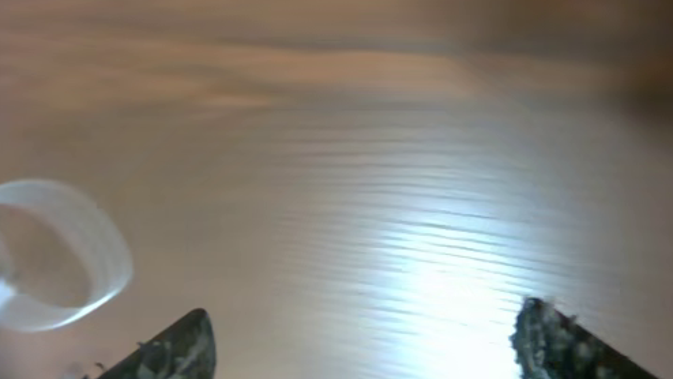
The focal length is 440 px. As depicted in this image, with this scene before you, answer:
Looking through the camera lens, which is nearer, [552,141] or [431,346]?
[552,141]

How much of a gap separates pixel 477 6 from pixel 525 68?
25 mm

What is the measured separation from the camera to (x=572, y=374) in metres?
0.07

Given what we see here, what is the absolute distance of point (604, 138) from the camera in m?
0.13

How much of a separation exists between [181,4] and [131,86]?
5.6cm

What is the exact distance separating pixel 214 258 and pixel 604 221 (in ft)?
0.59

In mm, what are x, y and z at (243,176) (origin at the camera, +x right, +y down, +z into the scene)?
(-43, -6, 209)

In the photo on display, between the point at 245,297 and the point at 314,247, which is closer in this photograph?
the point at 314,247

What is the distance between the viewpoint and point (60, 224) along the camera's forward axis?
0.986 feet

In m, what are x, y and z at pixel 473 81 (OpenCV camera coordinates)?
(0.046, -0.036, 0.146)

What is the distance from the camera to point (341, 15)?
162 millimetres

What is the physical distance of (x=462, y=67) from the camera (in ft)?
0.48

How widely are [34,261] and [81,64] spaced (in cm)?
17.5

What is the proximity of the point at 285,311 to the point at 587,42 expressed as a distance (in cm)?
17.3

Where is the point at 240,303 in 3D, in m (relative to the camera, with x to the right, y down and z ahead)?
(-0.051, 0.060, 0.237)

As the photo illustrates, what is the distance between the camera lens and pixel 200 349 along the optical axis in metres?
0.09

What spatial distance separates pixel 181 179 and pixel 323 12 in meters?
0.12

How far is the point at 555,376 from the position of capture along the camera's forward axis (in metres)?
0.08

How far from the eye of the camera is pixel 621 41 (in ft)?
0.40

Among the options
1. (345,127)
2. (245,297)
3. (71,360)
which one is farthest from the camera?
(71,360)

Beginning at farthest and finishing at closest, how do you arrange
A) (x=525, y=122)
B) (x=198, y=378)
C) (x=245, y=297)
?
(x=245, y=297) > (x=525, y=122) > (x=198, y=378)

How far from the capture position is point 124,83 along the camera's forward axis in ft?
0.75
